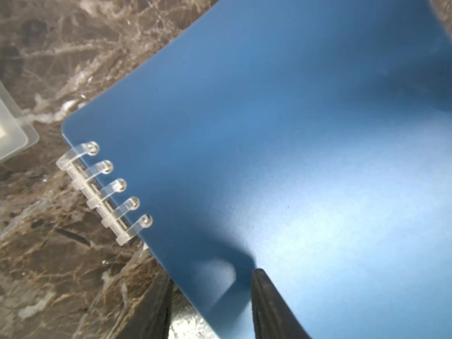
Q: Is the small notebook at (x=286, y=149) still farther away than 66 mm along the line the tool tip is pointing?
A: No
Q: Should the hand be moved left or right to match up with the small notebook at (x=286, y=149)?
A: Right
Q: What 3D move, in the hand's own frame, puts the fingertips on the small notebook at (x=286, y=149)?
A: 38 mm to the right, 53 mm up and 30 mm forward
